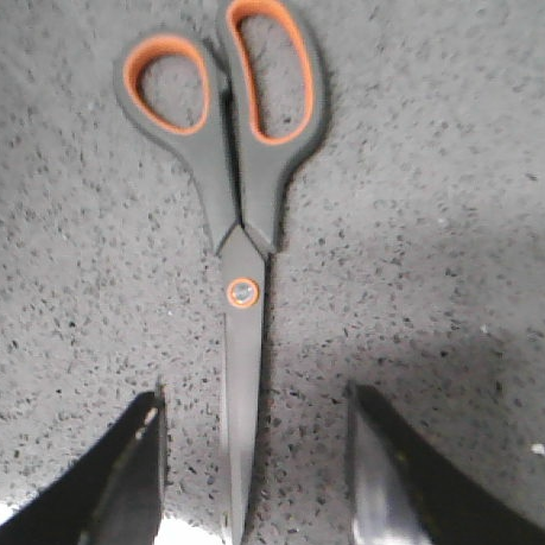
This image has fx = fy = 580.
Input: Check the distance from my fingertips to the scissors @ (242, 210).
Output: 0.105 m.
